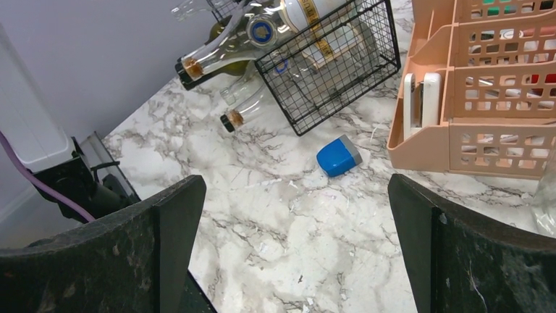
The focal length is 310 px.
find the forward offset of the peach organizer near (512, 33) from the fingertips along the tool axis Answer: 26.9 cm
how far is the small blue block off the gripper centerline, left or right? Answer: 4.3 cm right
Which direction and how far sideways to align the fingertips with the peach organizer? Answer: 26.0 cm right
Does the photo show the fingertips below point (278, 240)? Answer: no
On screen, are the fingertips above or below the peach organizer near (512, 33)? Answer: below
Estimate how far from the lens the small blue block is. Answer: 41.4 cm
